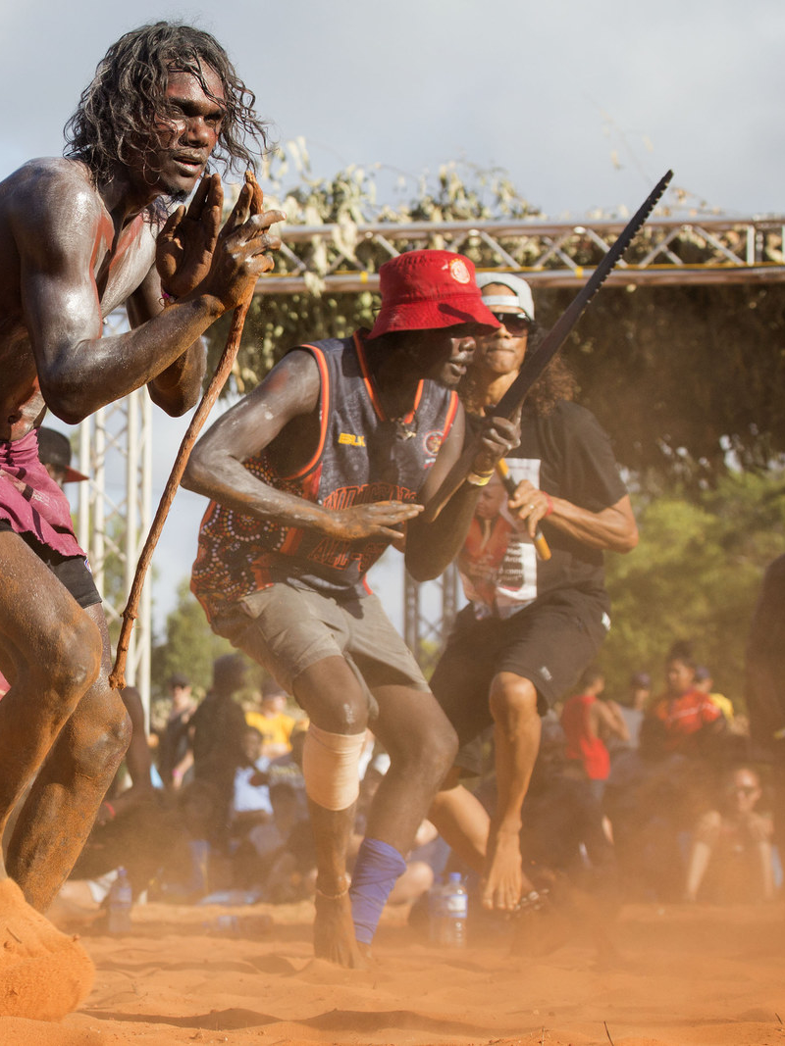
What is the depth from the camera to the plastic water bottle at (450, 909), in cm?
1207.0
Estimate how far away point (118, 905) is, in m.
12.29
